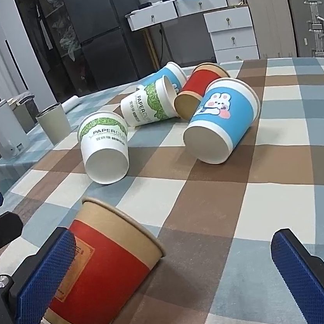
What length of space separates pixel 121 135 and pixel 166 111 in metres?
0.102

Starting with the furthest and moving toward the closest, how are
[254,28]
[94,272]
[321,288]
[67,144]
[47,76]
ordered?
[47,76]
[254,28]
[67,144]
[94,272]
[321,288]

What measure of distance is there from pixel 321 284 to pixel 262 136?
0.244 meters

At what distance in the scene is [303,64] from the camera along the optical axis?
0.467 metres

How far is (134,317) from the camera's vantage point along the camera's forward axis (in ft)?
0.480

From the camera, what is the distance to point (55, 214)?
0.284 m

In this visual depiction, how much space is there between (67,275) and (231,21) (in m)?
1.965

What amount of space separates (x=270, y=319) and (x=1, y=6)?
402.6 cm

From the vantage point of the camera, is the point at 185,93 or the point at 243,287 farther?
the point at 185,93

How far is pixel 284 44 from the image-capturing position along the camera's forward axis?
1514 millimetres

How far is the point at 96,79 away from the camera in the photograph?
2456 millimetres

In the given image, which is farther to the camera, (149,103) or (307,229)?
(149,103)

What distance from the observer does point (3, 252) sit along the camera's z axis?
0.252m

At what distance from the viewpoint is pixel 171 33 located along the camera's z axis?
7.553ft

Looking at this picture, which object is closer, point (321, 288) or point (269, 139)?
point (321, 288)

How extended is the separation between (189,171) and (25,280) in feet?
0.724

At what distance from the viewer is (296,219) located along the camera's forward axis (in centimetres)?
16.9

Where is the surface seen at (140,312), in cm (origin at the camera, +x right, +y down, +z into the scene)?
(-1.7, 11.0, 14.9)

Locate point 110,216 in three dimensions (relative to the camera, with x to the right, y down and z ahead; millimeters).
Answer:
(-32, 34, 144)

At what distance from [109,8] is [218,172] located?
2224 millimetres

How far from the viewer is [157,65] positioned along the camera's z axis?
2.448 meters

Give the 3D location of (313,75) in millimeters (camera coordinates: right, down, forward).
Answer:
(313, -183, 399)

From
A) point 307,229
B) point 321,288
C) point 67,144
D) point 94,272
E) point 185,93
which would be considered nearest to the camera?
point 321,288
